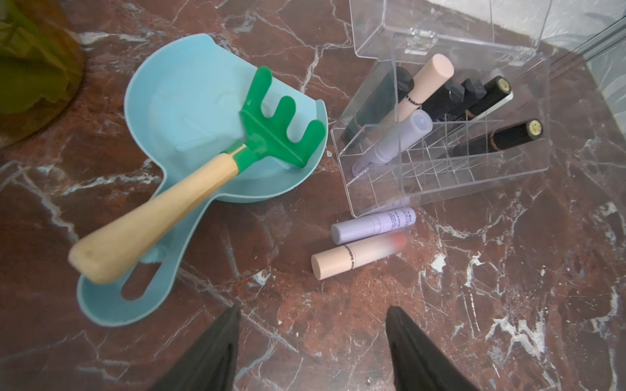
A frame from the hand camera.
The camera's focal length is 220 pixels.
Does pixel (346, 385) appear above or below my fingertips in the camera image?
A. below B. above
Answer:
A.
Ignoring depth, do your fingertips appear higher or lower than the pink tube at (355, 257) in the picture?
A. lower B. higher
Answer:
A.
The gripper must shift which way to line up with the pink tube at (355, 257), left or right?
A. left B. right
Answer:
B.
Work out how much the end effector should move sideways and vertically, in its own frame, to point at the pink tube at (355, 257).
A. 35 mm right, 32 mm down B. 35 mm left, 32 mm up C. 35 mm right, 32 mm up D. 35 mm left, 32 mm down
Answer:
A.
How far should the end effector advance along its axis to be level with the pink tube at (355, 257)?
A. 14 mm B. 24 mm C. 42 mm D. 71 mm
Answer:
D.
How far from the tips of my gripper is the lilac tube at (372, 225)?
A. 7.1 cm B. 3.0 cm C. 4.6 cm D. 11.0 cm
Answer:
D.
